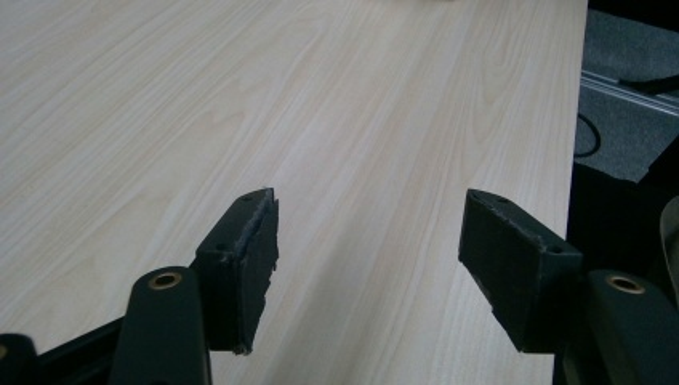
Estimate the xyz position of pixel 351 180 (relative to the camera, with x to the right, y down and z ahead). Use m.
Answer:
(0.008, -0.008, 0.233)

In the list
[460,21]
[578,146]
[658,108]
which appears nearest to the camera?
[460,21]

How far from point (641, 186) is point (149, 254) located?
47.3 cm

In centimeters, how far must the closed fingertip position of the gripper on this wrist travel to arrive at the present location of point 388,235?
10.4

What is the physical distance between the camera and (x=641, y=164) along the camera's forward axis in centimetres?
115.2

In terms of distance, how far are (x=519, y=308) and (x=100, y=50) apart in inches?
13.52

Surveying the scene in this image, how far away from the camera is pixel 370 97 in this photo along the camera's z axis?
0.273m

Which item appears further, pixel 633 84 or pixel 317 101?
pixel 633 84

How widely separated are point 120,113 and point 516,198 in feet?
0.934

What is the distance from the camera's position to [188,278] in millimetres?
68

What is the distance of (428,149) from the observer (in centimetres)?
25.0

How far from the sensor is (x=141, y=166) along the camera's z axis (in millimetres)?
229

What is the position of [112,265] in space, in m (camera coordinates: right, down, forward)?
(-0.128, 0.041, 0.194)

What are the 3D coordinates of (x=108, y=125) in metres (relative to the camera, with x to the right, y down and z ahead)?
(-0.164, -0.047, 0.244)

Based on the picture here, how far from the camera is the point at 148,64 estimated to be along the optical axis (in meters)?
0.277

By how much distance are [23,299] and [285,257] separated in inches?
5.46

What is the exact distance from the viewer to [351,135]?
0.252 meters

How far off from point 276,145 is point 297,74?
0.073 meters

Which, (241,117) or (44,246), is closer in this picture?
(44,246)

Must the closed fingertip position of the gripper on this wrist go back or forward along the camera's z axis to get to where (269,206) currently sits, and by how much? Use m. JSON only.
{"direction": "back", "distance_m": 0.019}

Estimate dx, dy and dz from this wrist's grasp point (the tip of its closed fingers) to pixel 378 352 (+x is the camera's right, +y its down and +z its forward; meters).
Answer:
(0.011, 0.075, 0.067)

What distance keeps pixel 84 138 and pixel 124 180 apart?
4.9 cm

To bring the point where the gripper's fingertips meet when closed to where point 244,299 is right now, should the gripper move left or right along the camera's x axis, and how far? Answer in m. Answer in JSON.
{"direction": "left", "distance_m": 0.030}

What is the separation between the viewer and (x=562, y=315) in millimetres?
71

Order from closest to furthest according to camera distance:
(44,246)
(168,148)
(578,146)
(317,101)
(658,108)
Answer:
(44,246) → (168,148) → (317,101) → (578,146) → (658,108)

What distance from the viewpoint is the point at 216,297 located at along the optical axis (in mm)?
72

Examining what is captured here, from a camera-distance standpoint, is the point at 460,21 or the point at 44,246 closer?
the point at 44,246
